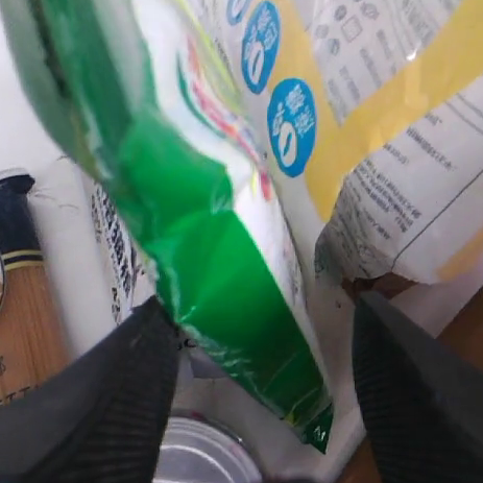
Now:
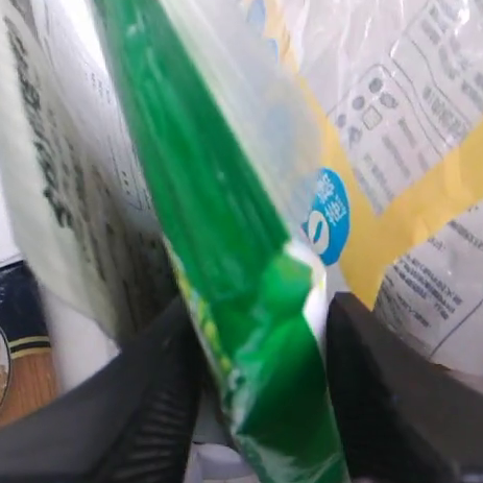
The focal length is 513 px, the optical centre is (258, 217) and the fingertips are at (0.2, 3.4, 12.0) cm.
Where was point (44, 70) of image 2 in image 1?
out of view
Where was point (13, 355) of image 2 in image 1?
[6, 266]
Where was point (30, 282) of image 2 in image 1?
[21, 198]
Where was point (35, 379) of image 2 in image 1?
[30, 289]
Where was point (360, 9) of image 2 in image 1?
out of view
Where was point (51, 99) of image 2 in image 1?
out of view
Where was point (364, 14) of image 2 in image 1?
out of view
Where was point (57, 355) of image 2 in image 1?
[53, 268]
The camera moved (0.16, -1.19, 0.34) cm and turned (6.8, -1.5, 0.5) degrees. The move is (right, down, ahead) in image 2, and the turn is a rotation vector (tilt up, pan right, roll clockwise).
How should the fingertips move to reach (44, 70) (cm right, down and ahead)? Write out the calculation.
In image 1: out of view, so can't triangulate
Depth by eye ≈ 12.9 cm
Right of the camera = (x - centre x) · depth / focal length = (44 - 258) · 12.9 / 513 = -5.4 cm
Down from the camera = (y - centre y) · depth / focal length = (70 - 217) · 12.9 / 513 = -3.7 cm
From the fingertips = (right, down, depth) - fingertips = (-5.4, -3.7, 12.9) - (0.2, 3.4, 12.0) = (-5.6, -7.1, 0.9) cm
Between the fingers? no
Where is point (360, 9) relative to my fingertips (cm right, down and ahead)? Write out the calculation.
In image 1: out of view, so can't triangulate
Depth by eye ≈ 17.6 cm
Right of the camera = (x - centre x) · depth / focal length = (360 - 258) · 17.6 / 513 = 3.5 cm
Down from the camera = (y - centre y) · depth / focal length = (9 - 217) · 17.6 / 513 = -7.1 cm
From the fingertips = (right, down, depth) - fingertips = (3.5, -7.1, 17.6) - (0.2, 3.4, 12.0) = (3.3, -10.5, 5.6) cm
Between the fingers? no
